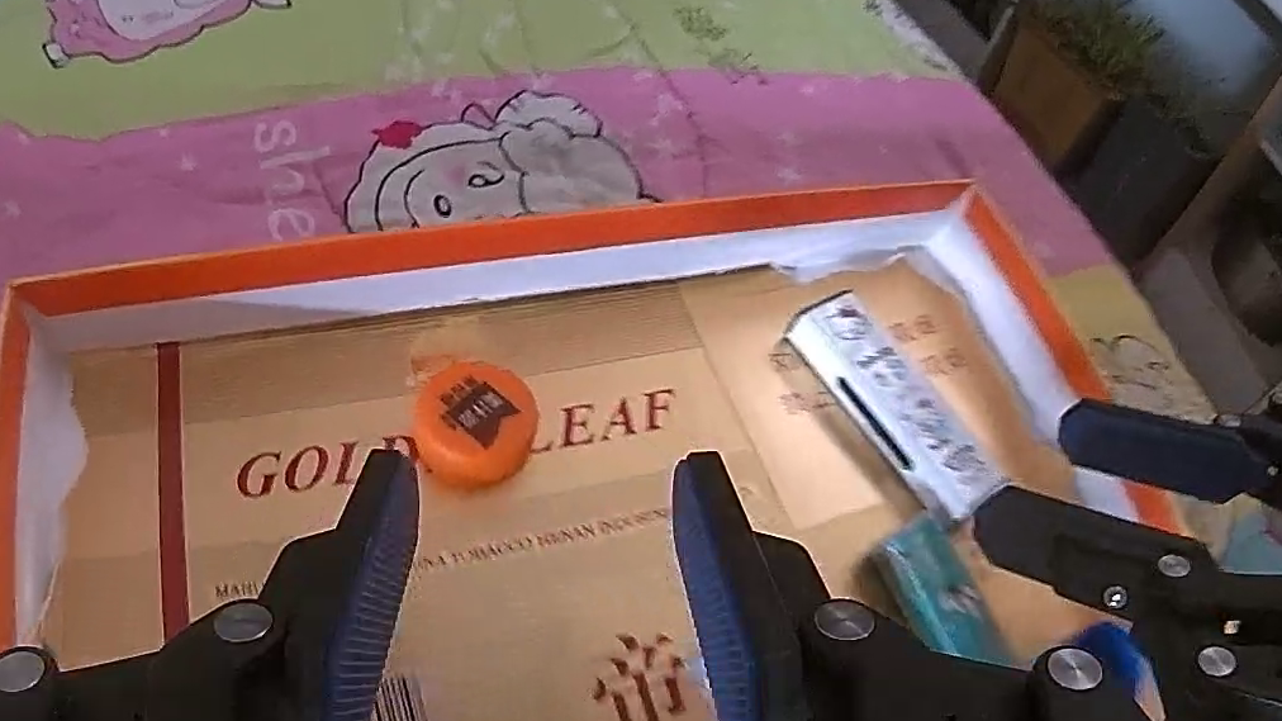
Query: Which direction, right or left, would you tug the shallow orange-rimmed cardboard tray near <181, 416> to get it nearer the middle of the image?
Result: right
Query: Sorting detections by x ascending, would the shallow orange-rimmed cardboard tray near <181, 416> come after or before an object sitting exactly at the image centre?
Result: before
